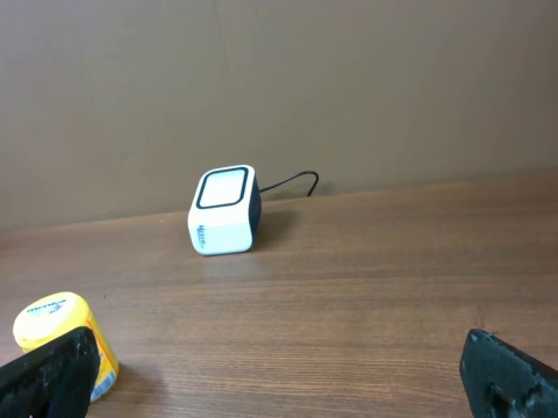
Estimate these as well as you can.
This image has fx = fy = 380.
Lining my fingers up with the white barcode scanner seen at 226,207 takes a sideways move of 0.077 meters to the left.
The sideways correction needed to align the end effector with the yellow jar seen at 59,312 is 0.192 meters to the left.
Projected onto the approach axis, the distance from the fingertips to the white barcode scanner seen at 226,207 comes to 0.401 meters.
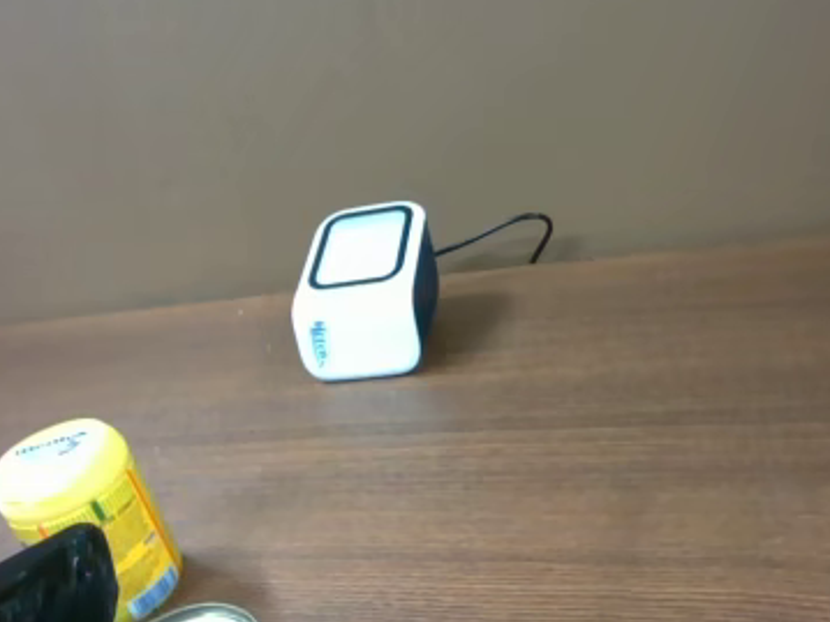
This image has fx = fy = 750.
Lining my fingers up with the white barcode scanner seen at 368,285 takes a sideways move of 0.077 meters to the left.
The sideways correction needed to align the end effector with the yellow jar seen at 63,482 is 0.184 meters to the left.
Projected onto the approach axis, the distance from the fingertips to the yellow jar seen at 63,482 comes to 0.190 meters.
